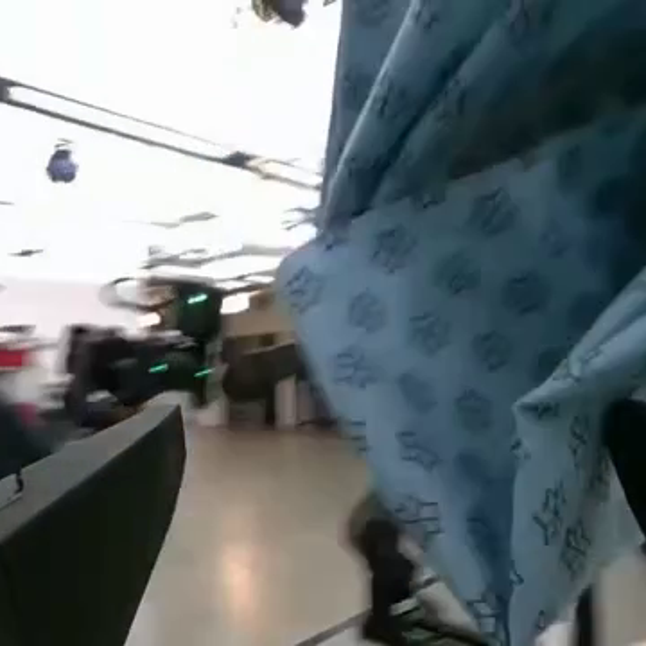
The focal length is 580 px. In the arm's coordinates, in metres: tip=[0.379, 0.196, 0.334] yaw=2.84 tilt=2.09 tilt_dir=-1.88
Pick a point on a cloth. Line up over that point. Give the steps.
Cloth: pixel (614, 221)
Spot straight below the gripper: (398, 426)
Gap right in the image ≈ 0.044 m
Gap up in the image ≈ 0.000 m
Image right, in the arm's axes = (cos(yaw), sin(yaw)) = (cos(2.84), sin(2.84)) = (-0.955, 0.297)
Image up, in the arm's axes = (-sin(yaw), cos(yaw)) = (-0.297, -0.955)
Move = gap right * image right + gap up * image up = 0.044 * (-0.955, 0.297) + 0.000 * (-0.297, -0.955) = (-0.042, 0.013) m
New position = tip + move = (0.379, 0.196) + (-0.042, 0.013) = (0.337, 0.209) m
Distance to move = sqrt((-0.042)^2 + 0.013^2) = 0.044 m
Already lined up (within 0.02 m)? 0.044 >= 0.02, so no
